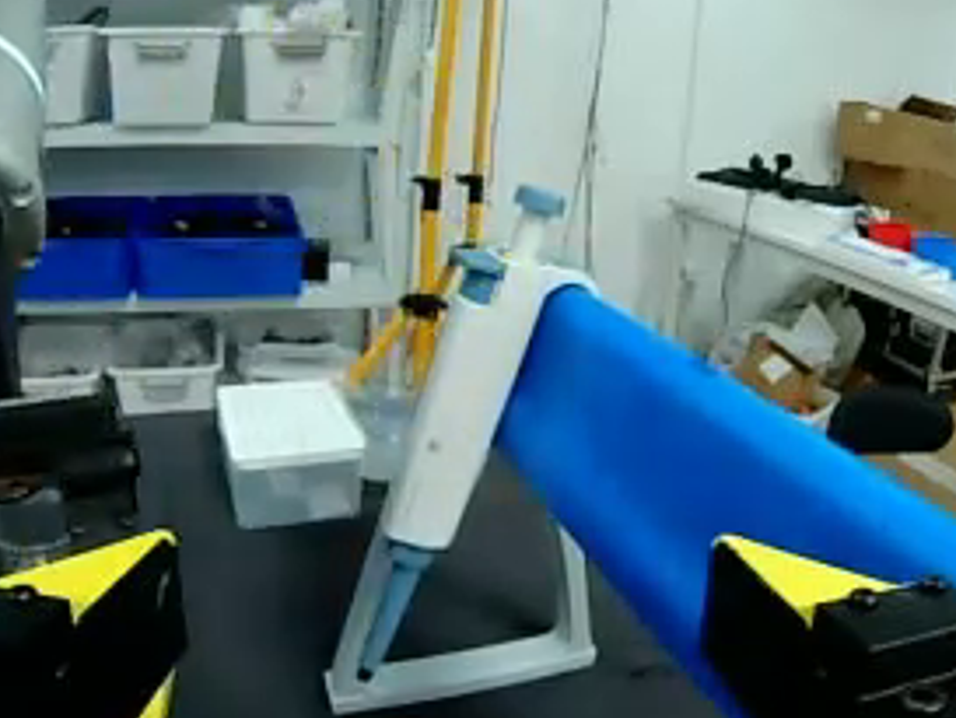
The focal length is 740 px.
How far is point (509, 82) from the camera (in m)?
2.441
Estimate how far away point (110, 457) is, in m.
0.191
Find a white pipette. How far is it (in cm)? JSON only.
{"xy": [453, 408], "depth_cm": 26.5}
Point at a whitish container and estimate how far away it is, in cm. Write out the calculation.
Position in the image: (288, 453)
Edges: (225, 459), (364, 444)
Size in the image = sqrt((364 - 225)^2 + (459 - 444)^2) = 140 px
True size ≈ 10.6 cm
Distance = focal length * true size / size in the image = 740 * 10.6 / 140 = 56.0 cm
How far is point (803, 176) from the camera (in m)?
3.003
